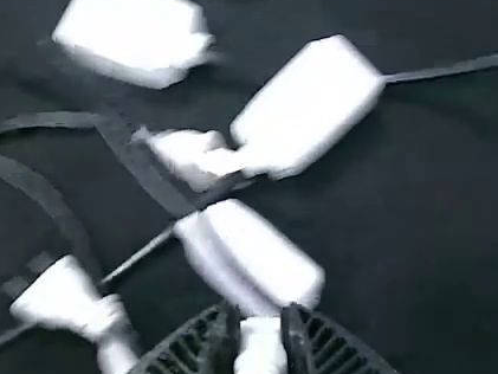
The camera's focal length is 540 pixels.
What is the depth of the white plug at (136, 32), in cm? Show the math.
True span ≈ 6.1 cm
Edge pixels: (66, 8), (207, 58)
Span in pixels = √((207 − 66)² + (58 − 8)²) = 150 px
Depth = focal length × true span ÷ span in pixels = 540 × 6.1 ÷ 150 = 22.0 cm
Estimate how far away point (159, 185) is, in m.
0.23
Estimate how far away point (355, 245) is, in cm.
21.4
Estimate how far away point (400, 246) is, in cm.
21.2
